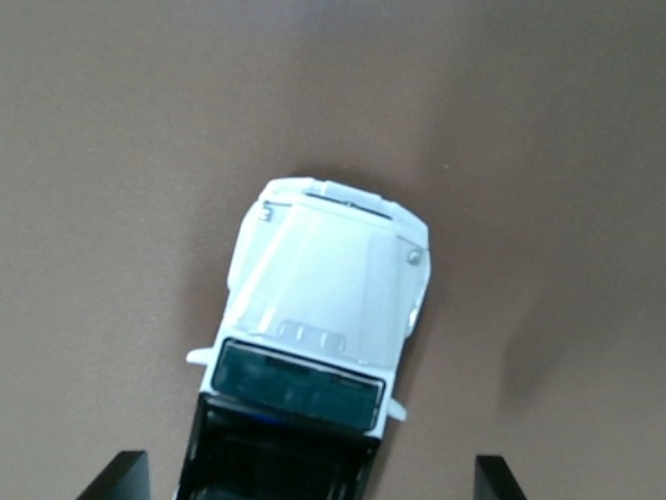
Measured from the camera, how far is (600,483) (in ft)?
0.58

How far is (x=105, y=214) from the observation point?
171 millimetres

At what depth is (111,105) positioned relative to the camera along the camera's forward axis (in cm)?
16.6

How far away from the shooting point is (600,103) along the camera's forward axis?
15.8cm

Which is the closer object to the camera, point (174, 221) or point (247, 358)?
point (247, 358)

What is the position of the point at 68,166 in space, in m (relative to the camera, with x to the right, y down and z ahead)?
(-0.080, -0.025, 0.170)

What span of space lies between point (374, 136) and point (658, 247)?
92 mm

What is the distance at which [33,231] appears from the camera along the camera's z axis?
173 millimetres

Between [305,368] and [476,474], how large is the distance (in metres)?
0.05

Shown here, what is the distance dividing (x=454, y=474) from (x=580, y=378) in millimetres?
52

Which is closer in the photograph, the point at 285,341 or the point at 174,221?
the point at 285,341

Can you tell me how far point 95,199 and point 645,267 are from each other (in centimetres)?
16.9

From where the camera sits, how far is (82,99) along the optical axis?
166mm

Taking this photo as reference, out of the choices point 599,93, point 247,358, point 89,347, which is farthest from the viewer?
point 89,347

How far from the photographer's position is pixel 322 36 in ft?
0.52

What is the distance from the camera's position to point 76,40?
0.16m

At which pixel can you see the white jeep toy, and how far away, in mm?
[310, 393], 132 mm

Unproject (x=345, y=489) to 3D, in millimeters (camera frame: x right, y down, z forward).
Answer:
(3, 57, 129)
